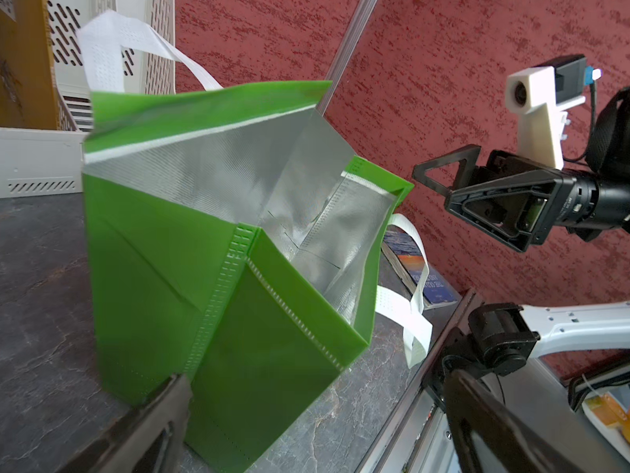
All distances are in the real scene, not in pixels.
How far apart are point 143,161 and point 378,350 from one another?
0.427 metres

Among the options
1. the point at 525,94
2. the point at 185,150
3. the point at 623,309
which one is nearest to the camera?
the point at 185,150

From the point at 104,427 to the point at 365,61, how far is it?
37.54 inches

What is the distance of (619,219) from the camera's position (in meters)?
0.261

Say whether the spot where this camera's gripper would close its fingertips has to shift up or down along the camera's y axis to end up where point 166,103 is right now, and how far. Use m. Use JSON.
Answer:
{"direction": "up", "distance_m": 0.103}

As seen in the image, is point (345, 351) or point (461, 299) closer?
point (345, 351)

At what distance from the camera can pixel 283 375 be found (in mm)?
154

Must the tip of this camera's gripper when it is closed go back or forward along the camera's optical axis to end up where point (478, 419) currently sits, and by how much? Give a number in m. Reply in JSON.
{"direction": "back", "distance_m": 0.019}

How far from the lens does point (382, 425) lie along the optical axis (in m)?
0.364

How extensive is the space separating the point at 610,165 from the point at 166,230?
0.385m

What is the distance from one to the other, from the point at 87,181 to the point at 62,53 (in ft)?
1.818

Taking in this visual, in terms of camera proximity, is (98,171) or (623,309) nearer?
(98,171)

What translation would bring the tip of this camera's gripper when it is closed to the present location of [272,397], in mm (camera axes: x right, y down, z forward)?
(-27, 44, 70)

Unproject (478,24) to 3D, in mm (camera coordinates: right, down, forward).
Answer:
(389, -474, 624)

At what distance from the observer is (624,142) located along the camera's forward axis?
242 mm

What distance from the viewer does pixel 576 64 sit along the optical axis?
216mm

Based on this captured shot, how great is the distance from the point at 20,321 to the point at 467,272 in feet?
2.855

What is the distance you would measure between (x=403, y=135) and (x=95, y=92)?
812 mm

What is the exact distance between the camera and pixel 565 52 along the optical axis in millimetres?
542

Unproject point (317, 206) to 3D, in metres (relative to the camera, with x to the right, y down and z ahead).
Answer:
(0.003, -0.033, 0.318)

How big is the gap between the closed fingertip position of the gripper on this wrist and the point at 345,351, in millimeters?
31

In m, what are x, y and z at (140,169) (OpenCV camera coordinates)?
(-0.086, -0.031, 0.131)

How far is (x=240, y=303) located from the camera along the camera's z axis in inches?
5.95

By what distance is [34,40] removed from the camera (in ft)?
0.884

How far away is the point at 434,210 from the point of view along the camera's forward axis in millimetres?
773

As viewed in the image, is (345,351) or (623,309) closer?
(345,351)

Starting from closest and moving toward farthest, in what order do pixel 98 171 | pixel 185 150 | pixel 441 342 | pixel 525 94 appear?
1. pixel 98 171
2. pixel 185 150
3. pixel 525 94
4. pixel 441 342
